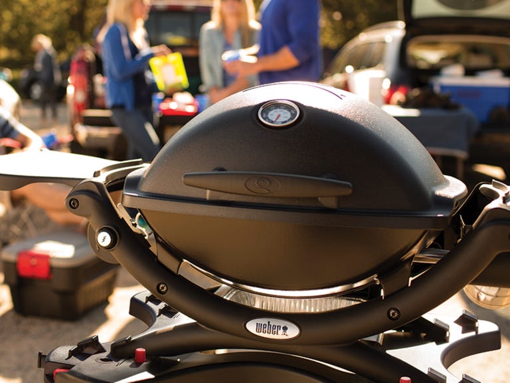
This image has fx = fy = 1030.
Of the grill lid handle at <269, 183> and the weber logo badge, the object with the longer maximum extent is the grill lid handle.
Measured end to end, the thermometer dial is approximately 7 centimeters.
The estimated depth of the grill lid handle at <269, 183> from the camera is 164 centimeters.
